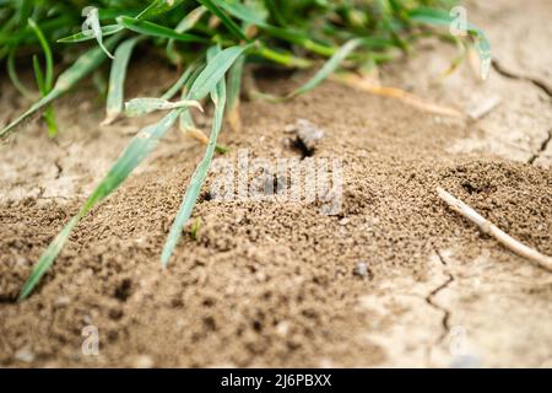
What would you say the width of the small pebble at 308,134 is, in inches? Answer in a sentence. The estimated width of the small pebble at 308,134 is 0.3 inches.
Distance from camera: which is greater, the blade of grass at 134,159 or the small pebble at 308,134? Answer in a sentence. Between the blade of grass at 134,159 and the small pebble at 308,134, the one lying at greater depth is the small pebble.
